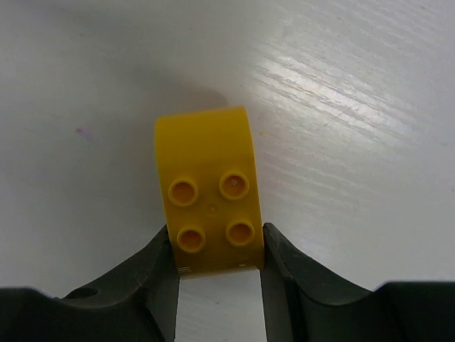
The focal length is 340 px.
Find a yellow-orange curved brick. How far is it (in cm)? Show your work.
Pixel: (208, 183)
Edges: (199, 112), (220, 273)
Size in the image = sqrt((220 - 199)**2 + (273 - 112)**2) = 162 px
Physical size ~ 5.7 cm
Distance from the camera = focal length * physical size / size in the image = 340 * 5.7 / 162 = 12.0 cm
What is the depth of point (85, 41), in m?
0.132
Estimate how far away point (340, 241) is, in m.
0.162
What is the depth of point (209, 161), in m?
0.109
